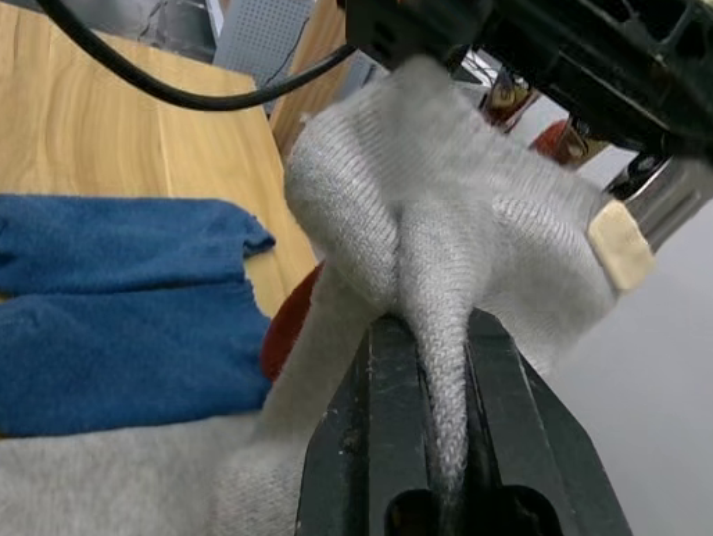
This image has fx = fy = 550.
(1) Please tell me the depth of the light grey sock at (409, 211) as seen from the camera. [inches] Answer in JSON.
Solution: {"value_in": 3.9}
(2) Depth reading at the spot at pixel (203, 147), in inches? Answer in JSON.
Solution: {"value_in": 18.2}
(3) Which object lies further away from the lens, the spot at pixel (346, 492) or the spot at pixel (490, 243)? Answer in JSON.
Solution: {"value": "spot at pixel (490, 243)"}
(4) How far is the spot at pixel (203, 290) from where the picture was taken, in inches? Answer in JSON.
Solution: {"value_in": 13.3}
